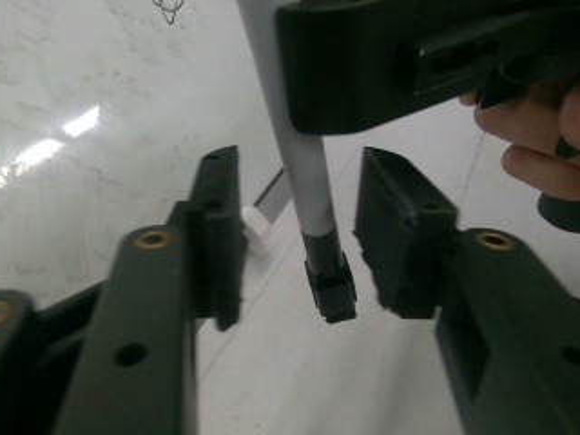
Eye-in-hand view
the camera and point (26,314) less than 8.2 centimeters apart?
yep
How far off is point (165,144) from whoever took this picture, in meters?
Its depth is about 0.210 meters.
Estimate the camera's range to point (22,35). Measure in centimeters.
About 17.0 centimeters from the camera.
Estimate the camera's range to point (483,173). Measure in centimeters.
It's roughly 35.0 centimeters from the lens.
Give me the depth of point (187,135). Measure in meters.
It's roughly 0.221 meters from the lens.
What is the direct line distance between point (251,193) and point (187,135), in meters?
Around 0.052 meters.
